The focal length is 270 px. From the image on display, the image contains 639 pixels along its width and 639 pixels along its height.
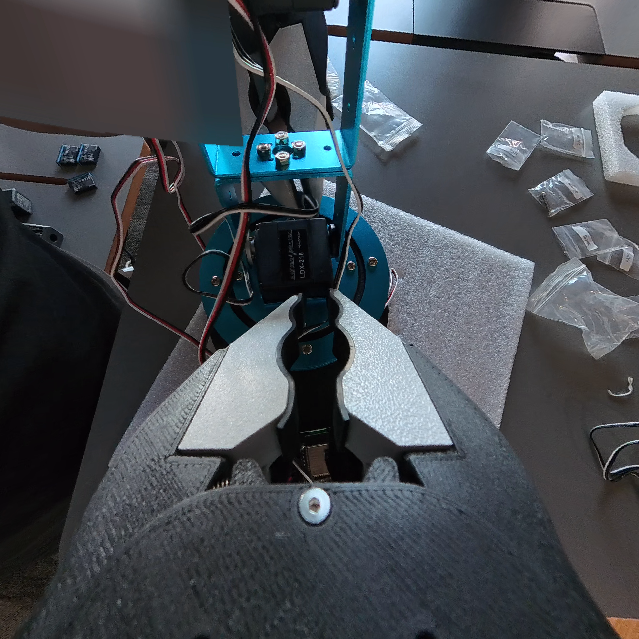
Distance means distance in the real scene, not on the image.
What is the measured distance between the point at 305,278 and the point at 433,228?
0.635 feet

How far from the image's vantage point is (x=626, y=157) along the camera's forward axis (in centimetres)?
29.3

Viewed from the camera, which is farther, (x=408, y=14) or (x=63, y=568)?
(x=408, y=14)

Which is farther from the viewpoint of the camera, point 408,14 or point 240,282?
point 408,14

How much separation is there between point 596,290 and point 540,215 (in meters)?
0.101

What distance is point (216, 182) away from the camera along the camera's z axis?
4.13 inches

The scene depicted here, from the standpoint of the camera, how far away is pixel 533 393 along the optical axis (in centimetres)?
23.9

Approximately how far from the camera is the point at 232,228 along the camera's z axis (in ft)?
0.441

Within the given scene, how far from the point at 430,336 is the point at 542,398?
112 millimetres

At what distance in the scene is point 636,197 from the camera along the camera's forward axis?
29.7 centimetres

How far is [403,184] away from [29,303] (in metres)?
0.340

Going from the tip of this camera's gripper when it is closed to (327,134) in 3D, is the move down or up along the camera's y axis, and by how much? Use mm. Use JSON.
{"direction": "up", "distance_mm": 66}

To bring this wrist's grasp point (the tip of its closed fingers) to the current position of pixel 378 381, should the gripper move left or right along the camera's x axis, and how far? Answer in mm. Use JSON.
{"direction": "right", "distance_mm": 20}

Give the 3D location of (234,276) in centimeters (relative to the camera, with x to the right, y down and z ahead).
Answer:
(-3.7, -1.9, 11.7)

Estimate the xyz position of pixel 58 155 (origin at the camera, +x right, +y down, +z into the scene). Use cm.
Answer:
(-66.3, -41.5, 68.0)

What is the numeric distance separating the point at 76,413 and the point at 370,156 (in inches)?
14.52

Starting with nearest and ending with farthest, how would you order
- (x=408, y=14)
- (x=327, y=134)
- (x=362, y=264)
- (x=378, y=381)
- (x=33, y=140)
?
(x=378, y=381) < (x=327, y=134) < (x=362, y=264) < (x=408, y=14) < (x=33, y=140)

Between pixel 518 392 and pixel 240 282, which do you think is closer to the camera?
pixel 240 282

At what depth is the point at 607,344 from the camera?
0.795 ft

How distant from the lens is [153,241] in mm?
259

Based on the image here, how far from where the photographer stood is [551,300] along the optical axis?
0.807 ft

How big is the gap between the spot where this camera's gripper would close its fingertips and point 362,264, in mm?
44

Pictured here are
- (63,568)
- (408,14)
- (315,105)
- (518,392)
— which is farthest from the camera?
(408,14)

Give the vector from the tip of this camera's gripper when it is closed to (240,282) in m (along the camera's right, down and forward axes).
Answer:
(-0.047, -0.010, 0.011)

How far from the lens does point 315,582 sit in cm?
4.1

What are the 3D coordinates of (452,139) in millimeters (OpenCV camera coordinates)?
(151, -205, 305)

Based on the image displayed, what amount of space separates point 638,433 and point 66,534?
47.0 cm
